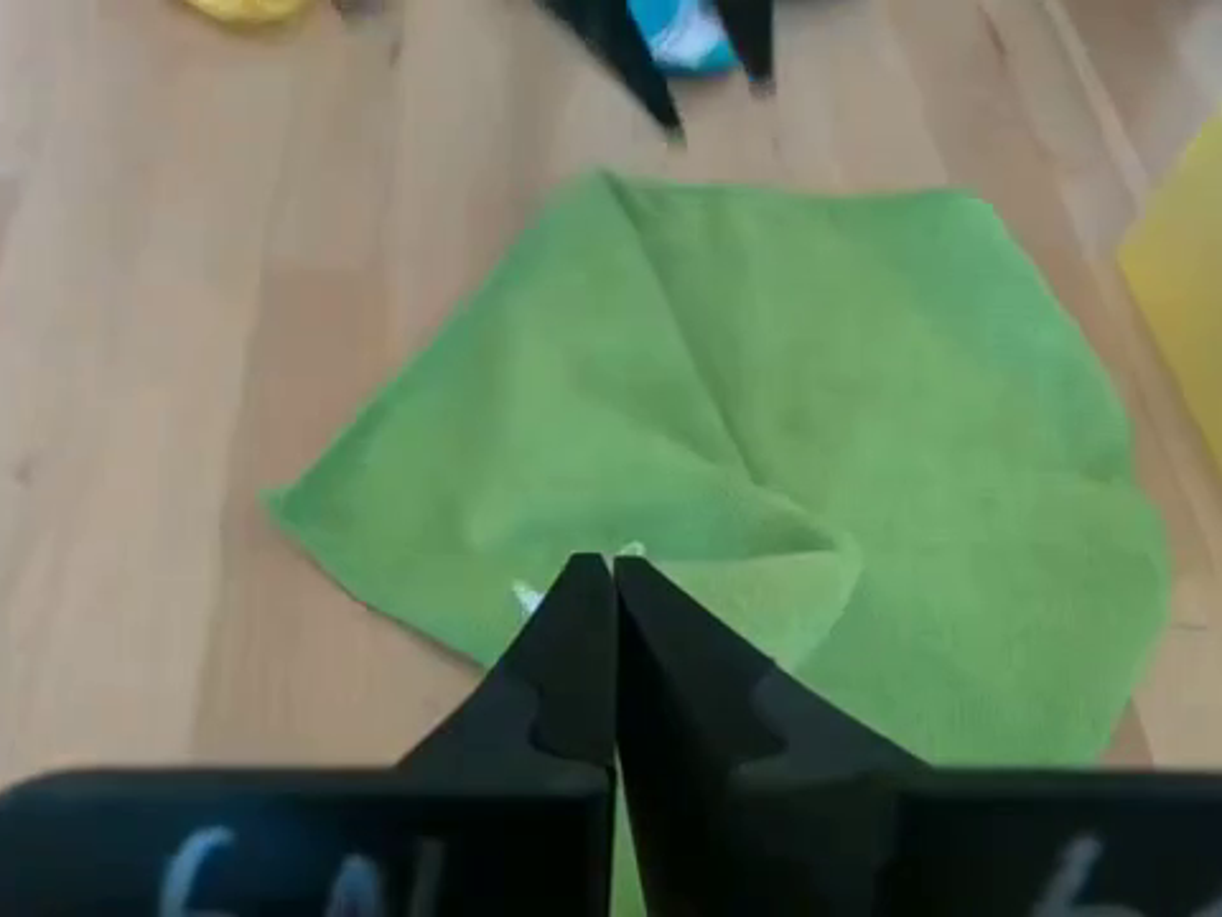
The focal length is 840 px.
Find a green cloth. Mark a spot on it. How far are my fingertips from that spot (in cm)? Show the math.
Where the fingertips would meet: pixel (628, 598), depth ≈ 10.9 cm
Green cloth: pixel (762, 383), depth ≈ 29.6 cm
Forward = object depth − fingertip depth = 29.6 − 10.9 = 18.7 cm
Right of the fingertips ≈ 6.6 cm
Down from the fingertips ≈ -4.5 cm
Straight-line distance = √(forward² + right² + down²) = √(18.7² + 6.6² + (-4.5)²) = 20.3 cm
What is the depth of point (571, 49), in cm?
36.9
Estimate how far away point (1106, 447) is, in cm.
29.4
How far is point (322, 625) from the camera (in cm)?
24.9
